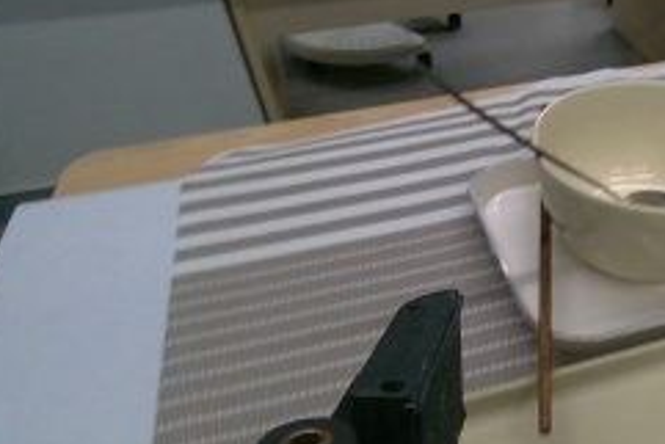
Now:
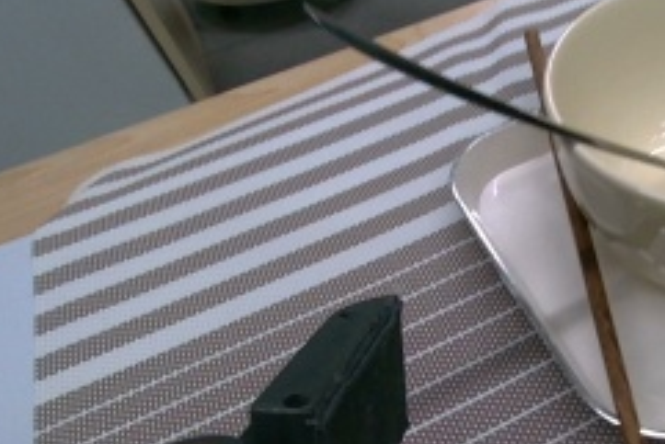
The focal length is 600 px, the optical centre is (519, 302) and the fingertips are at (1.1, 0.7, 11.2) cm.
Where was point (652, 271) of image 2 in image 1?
[588, 254]
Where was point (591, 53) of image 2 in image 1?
[571, 118]
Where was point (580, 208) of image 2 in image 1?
[544, 206]
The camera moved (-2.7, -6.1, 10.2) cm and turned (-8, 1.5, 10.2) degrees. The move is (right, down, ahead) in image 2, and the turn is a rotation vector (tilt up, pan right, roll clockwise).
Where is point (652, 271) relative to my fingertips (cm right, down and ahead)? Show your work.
Same point in image 1: (588, 254)
Lens distortion: small
Corrected for the turn = (588, 254) rotated by (8, -1.5, -10.2) degrees = (556, 158)
Disparity in y = 158 - 271 = -113 px
Pixels from centre = 158 - 302 = -144 px
Depth = (focal length · move down - pixels from centre · move ahead) / disparity = (600 · (-6.1) - (-144) · 10.2) / (-113) = (-3660 - (-1468.8)) / (-113) = -2191.2 / (-113) = 19.4 cm
Right of the camera = (x - centre x) · depth / focal length = (652 - 519) · 19.4 / 600 = 4.3 cm
Down from the camera = (y - centre y) · depth / focal length = (271 - 302) · 19.4 / 600 = -1.0 cm
From the fingertips = (right, down, depth) - fingertips = (4.3, -1.0, 19.4) - (1.1, 0.7, 11.2) = (3.2, -1.7, 8.2) cm
Would the fingertips close on that exact spot? no
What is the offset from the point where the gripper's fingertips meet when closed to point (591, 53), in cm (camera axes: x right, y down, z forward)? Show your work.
Same point in image 1: (571, 118)
Lens distortion: small
Corrected for the turn = (571, 118) rotated by (8, -1.5, -10.2) degrees = (515, 17)
Disparity in x = 515 - 591 = -76 px
Pixels from centre = 515 - 519 = -4 px
Depth = (focal length · move right - pixels from centre · move ahead) / disparity = (600 · (-2.7) - (-4) · 10.2) / (-76) = (-1620 - (-40.8)) / (-76) = -1579.2 / (-76) = 20.8 cm
Right of the camera = (x - centre x) · depth / focal length = (591 - 519) · 20.8 / 600 = 2.5 cm
Down from the camera = (y - centre y) · depth / focal length = (53 - 302) · 20.8 / 600 = -8.6 cm
From the fingertips = (right, down, depth) - fingertips = (2.5, -8.6, 20.8) - (1.1, 0.7, 11.2) = (1.4, -9.3, 9.6) cm
Would the fingertips close on that exact spot? no
